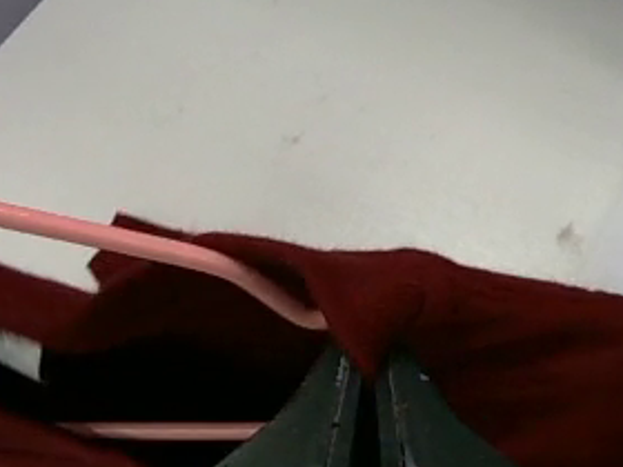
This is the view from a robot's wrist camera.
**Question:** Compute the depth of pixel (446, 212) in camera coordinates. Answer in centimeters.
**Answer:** 52.4 centimeters

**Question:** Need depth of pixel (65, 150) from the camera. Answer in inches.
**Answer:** 25.4 inches

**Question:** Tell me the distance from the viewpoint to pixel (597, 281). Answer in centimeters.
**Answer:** 45.3 centimeters

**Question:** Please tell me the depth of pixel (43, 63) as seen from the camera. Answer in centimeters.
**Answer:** 69.6 centimeters

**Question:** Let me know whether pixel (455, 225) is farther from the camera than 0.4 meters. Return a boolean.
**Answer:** true

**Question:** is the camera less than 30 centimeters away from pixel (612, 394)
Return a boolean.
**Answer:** true

